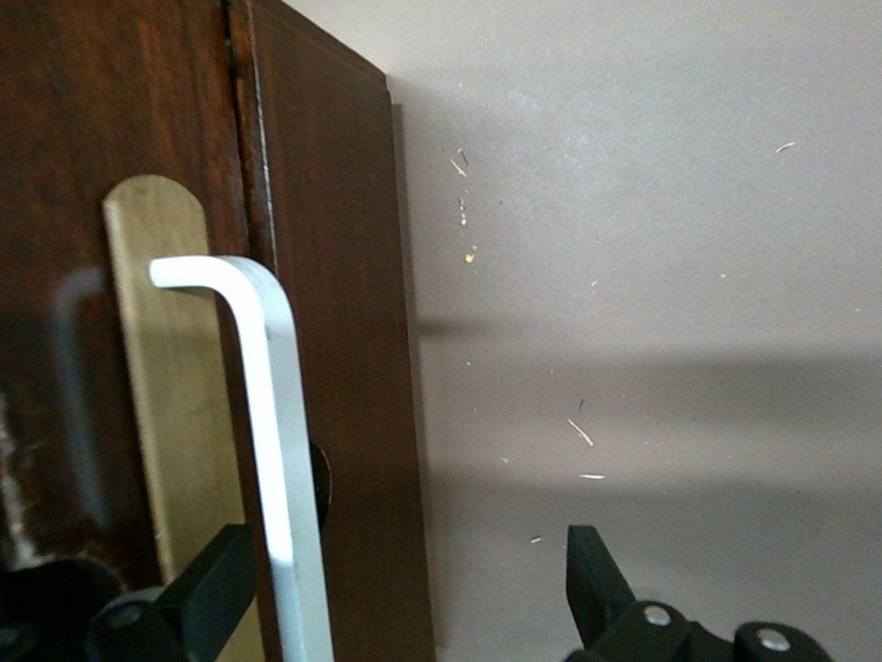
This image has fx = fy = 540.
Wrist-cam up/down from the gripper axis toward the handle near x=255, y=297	up
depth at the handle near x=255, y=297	12.5 cm
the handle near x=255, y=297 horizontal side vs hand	left
